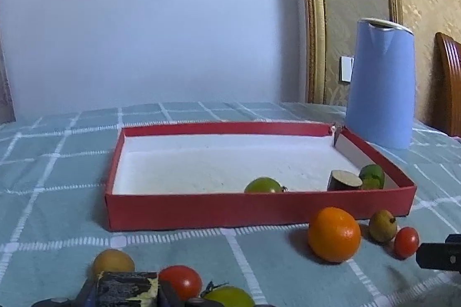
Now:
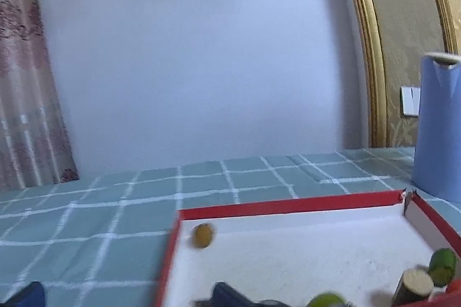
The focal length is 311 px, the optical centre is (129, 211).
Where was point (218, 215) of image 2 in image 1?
[159, 133]
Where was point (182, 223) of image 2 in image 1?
[126, 138]
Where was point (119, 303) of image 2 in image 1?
[69, 200]
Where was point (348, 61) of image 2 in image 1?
[290, 29]
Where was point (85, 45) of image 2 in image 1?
[34, 0]
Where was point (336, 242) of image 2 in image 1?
[269, 158]
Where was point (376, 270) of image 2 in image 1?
[309, 179]
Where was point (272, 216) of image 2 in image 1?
[209, 135]
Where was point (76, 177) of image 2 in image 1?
hidden
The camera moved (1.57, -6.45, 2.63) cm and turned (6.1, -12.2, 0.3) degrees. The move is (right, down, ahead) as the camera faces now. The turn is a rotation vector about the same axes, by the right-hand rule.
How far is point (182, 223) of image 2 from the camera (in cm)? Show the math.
Match in image 1: (126, 138)
Lens distortion: small
Without the rotation = (126, 138) rotated by (-6.1, 12.2, -0.3) degrees = (192, 171)
Parallax in y = 171 - 223 = -52 px
Pixels from centre = 171 - 211 = -40 px
Depth = (focal length * move down - pixels from centre * move ahead) / parallax = (311 * (-6.45) - (-40) * 2.63) / (-52) = (-2005.95 - (-105.2)) / (-52) = -1900.75 / (-52) = 36.6 cm
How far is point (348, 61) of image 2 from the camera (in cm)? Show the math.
Match in image 1: (290, 29)
Lens distortion: too large to triangulate
Estimated depth ~ 76.1 cm
